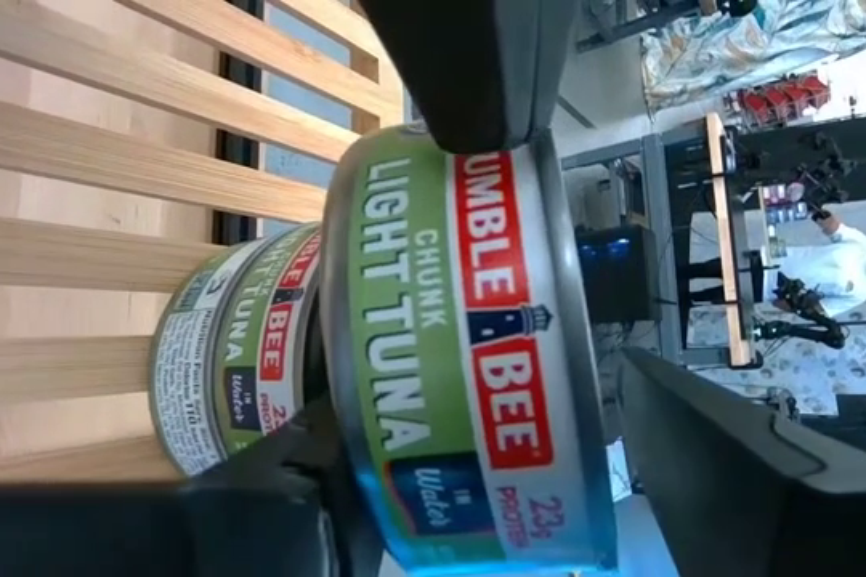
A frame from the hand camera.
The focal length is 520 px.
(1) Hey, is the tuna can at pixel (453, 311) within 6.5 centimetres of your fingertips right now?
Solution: yes
